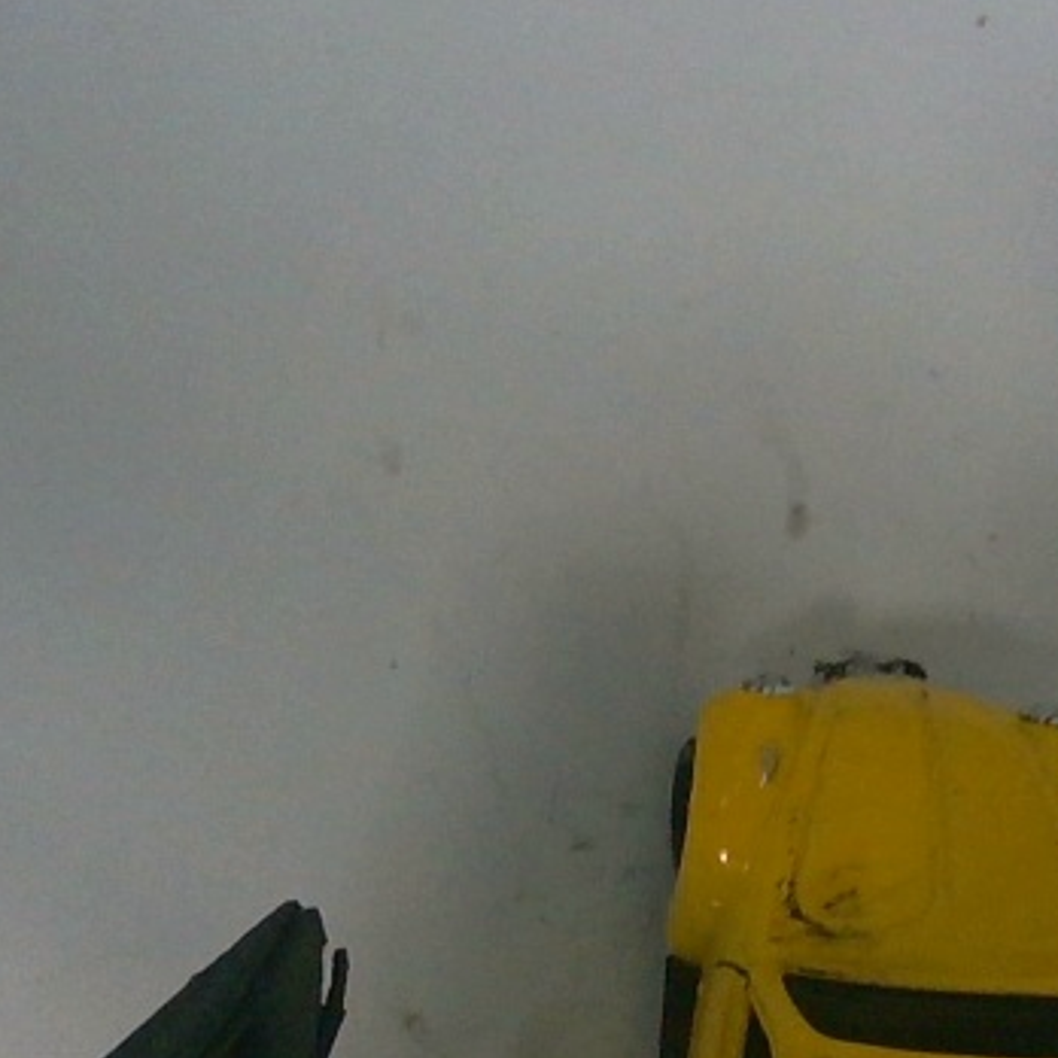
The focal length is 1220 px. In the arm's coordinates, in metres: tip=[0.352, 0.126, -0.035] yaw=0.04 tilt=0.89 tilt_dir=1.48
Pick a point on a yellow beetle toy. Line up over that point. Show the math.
Yellow beetle toy: pixel (910, 1053)
Spot straight below the gripper: (758, 914)
Gap right in the image ≈ 0.010 m
Gap up in the image ≈ -0.010 m
Image right, in the arm's axes = (cos(yaw), sin(yaw)) = (cos(0.04), sin(0.04)) = (0.999, 0.040)
Image up, in the arm's axes = (-sin(yaw), cos(yaw)) = (-0.040, 0.999)
Move = gap right × image right + gap up × image up = 0.010 × (0.999, 0.040) + (-0.010) × (-0.040, 0.999) = (0.010, -0.010) m
New position = tip + move = (0.352, 0.126) + (0.010, -0.010) = (0.362, 0.116) m
Distance to move = √(0.010² + (-0.010)²) = 0.014 m
Lined up already (within 0.02 m)? 0.014 < 0.02, so yes
